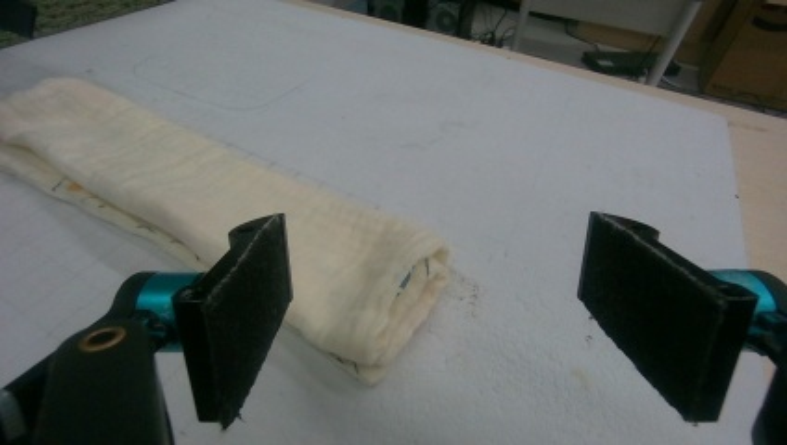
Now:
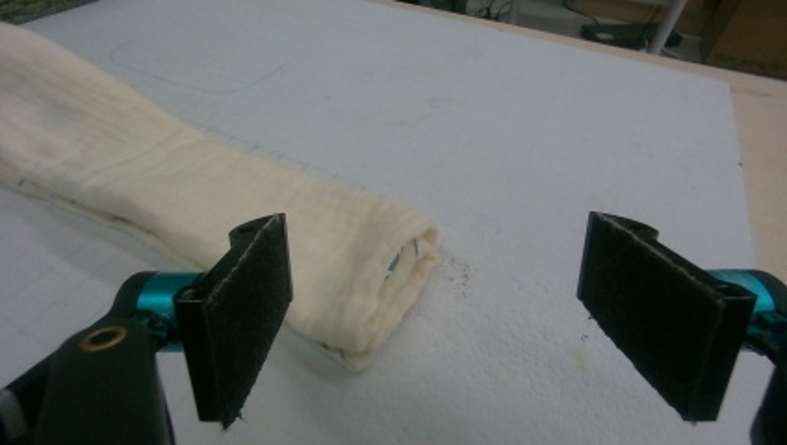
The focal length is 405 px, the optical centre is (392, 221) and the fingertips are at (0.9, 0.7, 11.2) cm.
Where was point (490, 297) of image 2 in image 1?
[498, 317]
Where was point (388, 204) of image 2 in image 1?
[402, 224]
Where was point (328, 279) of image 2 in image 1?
[342, 293]
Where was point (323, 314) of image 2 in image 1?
[336, 326]
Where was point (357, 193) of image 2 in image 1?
[371, 212]
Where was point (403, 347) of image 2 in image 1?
[415, 363]
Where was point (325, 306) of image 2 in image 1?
[338, 319]
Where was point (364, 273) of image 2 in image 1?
[377, 289]
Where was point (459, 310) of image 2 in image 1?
[468, 328]
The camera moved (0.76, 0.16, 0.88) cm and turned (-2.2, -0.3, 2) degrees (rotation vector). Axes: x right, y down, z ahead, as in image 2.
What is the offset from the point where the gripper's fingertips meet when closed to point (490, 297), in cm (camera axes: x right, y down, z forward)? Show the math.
In image 1: (498, 317)
Lens distortion: small
With the camera's turn undone = (498, 317) rotated by (2.2, 0.3, -2) degrees = (502, 297)
Shift in x = 502 − 490 = 12 px
Pixels from centre = 502 − 392 = 110 px
Depth = (focal length × move right − pixels from centre × move ahead) / shift = (405 × 0.76 − 110 × 0.88) / 12 = (307.8 − 96.8) / 12 = 211 / 12 = 17.6 cm
Right of the camera = (x − centre x) × depth / focal length = (490 − 392) × 17.6 / 405 = 4.3 cm
Down from the camera = (y − centre y) × depth / focal length = (297 − 221) × 17.6 / 405 = 3.3 cm
From the fingertips = (right, down, depth) − fingertips = (4.3, 3.3, 17.6) − (0.9, 0.7, 11.2) = (3.4, 2.6, 6.4) cm
Between the fingers? no
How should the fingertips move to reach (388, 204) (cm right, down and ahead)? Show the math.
In image 1: (402, 224)
Lens distortion: small
With the camera's turn undone = (402, 224) rotated by (2.2, 0.3, -2) degrees = (404, 208)
Shift in x = 404 − 388 = 16 px
Pixels from centre = 404 − 392 = 12 px
Depth = (focal length × move right − pixels from centre × move ahead) / shift = (405 × 0.76 − 12 × 0.88) / 16 = (307.8 − 10.56) / 16 = 297.24 / 16 = 18.6 cm
Right of the camera = (x − centre x) × depth / focal length = (388 − 392) × 18.6 / 405 = -0.2 cm
Down from the camera = (y − centre y) × depth / focal length = (204 − 221) × 18.6 / 405 = -0.8 cm
From the fingertips = (right, down, depth) − fingertips = (-0.2, -0.8, 18.6) − (0.9, 0.7, 11.2) = (-1.1, -1.5, 7.4) cm
Between the fingers? no
